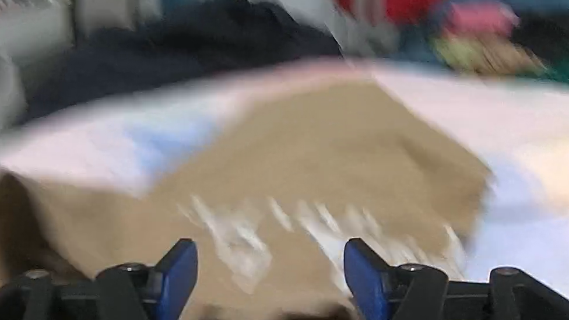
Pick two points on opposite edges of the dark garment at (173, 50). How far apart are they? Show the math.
Physical size ~ 10.1 cm
Endpoints: (167, 16), (180, 81)
Size in the image = sqrt((180 - 167)**2 + (81 - 16)**2) = 66 px
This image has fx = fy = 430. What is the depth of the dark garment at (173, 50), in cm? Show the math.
Depth = focal length * physical size / size in the image = 430 * 10.1 / 66 = 65.8 cm
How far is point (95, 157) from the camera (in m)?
0.473
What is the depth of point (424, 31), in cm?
146.9
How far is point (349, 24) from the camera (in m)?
1.312
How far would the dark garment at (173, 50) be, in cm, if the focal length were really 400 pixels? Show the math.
Depth = focal length * physical size / size in the image = 400 * 10.1 / 66 = 61.2 cm
